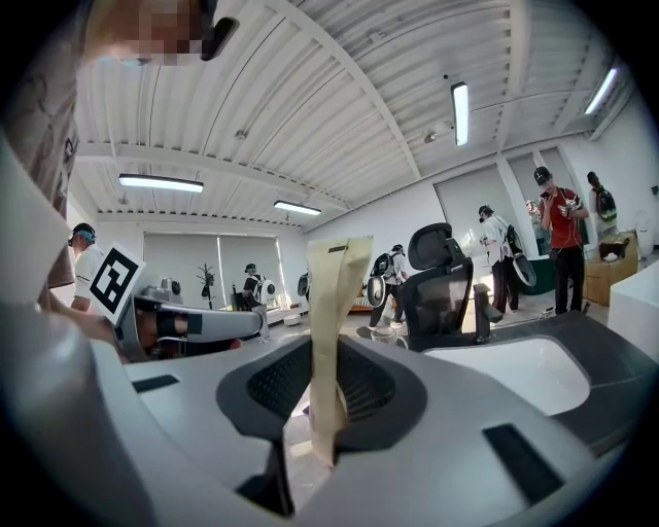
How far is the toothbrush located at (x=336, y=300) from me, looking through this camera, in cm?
9.2 cm

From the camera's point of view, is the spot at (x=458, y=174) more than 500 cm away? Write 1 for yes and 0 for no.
0

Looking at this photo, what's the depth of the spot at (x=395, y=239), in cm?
347.9 cm

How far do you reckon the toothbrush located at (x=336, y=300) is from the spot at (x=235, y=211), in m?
4.017 m

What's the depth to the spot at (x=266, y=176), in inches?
89.1 in

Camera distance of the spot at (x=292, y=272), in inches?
185.1 in

